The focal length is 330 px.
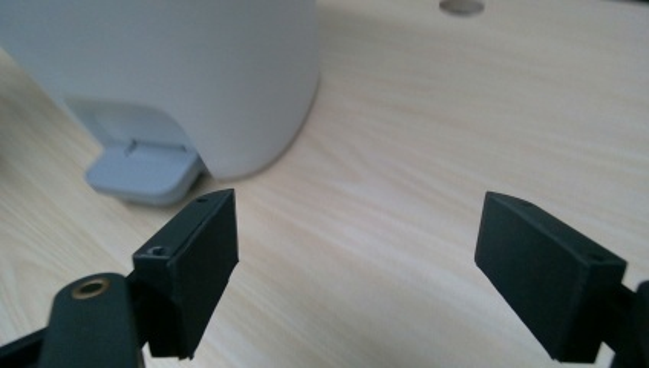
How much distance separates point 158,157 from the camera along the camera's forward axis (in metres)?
0.217

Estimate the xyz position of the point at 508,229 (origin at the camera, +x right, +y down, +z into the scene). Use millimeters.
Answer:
(48, 12, 87)

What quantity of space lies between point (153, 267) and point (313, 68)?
22.9 cm

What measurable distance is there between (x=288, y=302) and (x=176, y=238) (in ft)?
0.408

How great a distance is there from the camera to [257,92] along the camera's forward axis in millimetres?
200

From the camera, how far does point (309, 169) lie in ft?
0.782

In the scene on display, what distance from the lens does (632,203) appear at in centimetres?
20.3

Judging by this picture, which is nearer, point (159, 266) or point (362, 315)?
point (159, 266)

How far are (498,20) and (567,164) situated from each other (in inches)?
7.86

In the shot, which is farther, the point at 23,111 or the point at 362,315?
the point at 23,111

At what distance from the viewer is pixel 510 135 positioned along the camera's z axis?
0.244 meters

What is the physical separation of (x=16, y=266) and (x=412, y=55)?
344 millimetres

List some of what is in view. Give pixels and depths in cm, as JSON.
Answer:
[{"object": "pedal", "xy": [141, 174], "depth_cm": 20.7}]

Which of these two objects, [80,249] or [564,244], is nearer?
[564,244]

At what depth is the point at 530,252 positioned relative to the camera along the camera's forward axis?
0.079 meters

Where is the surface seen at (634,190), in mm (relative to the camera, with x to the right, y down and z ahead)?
(196, 5, 208)

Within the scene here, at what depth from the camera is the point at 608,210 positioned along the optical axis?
201mm

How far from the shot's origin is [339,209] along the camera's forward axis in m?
0.217
